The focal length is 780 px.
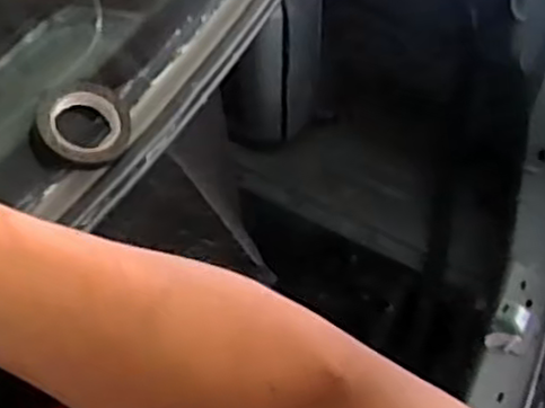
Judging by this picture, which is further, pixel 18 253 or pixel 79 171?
pixel 79 171

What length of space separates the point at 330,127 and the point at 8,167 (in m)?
0.834

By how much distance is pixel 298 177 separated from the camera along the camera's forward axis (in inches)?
55.68

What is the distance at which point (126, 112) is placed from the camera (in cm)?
63.2

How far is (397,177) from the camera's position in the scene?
1325 mm

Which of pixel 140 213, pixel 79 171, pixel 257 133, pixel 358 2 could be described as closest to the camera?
pixel 79 171

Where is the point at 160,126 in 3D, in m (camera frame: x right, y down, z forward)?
(-0.091, -0.063, 0.656)

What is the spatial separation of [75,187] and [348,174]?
2.651ft

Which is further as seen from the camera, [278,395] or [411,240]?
[411,240]

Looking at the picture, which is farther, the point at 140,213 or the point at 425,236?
the point at 425,236

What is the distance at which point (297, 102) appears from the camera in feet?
4.484

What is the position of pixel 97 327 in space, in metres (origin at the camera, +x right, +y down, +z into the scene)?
(-0.072, 0.051, 0.334)

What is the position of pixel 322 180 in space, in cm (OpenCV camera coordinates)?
(8.9, -4.1, 140.0)

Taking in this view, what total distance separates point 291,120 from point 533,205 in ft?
1.518

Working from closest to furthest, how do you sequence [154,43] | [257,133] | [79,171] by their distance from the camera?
[79,171], [154,43], [257,133]

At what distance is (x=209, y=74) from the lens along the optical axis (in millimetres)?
694

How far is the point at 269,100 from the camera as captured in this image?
1346 millimetres

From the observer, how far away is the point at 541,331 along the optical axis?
999 mm

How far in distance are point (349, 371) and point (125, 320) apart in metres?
0.101

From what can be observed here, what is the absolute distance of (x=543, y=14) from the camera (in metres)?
1.042

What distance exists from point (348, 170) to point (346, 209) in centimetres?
6.8

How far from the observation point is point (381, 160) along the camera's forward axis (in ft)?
4.385

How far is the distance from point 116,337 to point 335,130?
107.7cm
